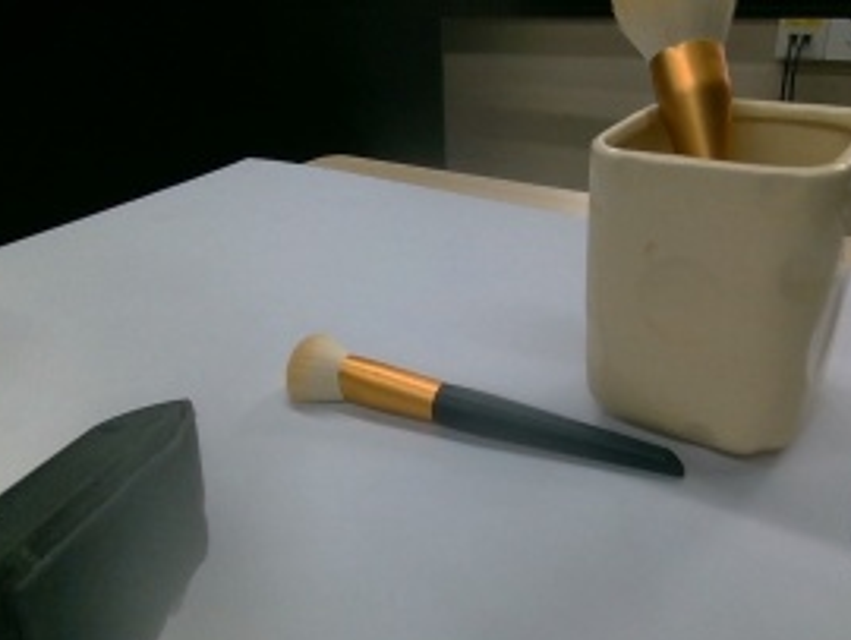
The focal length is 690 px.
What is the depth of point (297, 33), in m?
1.170
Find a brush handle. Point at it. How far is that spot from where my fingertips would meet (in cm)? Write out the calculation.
Where the fingertips would meet: pixel (522, 416), depth ≈ 11.2 cm
Brush handle: pixel (471, 411), depth ≈ 27.1 cm
Forward = object depth - fingertip depth = 27.1 - 11.2 = 15.9 cm
Right of the fingertips ≈ -0.8 cm
Down from the fingertips ≈ 0.7 cm
Total distance = √(forward² + right² + down²) = √(15.9² + (-0.8)² + 0.7²) = 15.9 cm
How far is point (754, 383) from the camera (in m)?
0.229
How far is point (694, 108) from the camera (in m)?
0.247
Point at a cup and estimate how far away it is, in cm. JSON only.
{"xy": [717, 272], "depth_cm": 21.5}
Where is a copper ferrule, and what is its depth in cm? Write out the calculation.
Position in the image: (688, 70)
Edges: (661, 107), (729, 94)
Span in pixels = √((729 - 661)² + (107 - 94)²) = 69 px
Physical span ≈ 2.4 cm
Distance = focal length · physical span / span in pixels = 690 · 2.4 / 69 = 24.0 cm
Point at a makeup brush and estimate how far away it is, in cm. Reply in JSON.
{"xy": [332, 376], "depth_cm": 29.3}
